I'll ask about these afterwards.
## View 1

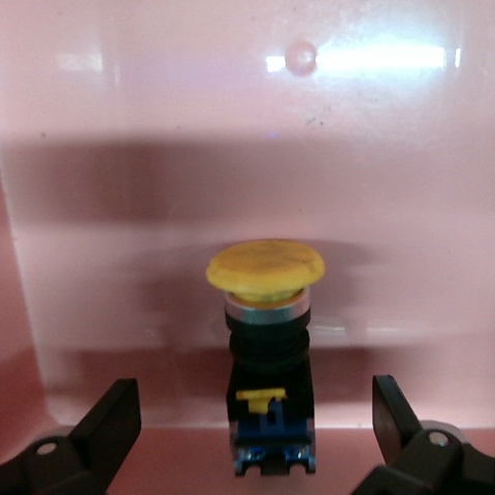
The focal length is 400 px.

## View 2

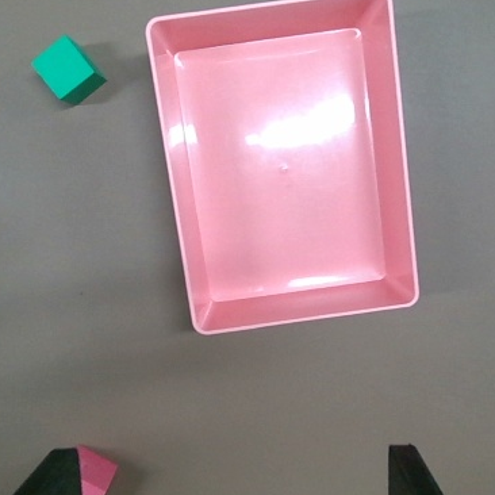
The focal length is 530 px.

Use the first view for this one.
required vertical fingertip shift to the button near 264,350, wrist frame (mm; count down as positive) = -28
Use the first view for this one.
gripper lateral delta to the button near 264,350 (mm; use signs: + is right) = 4
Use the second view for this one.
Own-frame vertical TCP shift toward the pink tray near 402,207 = up
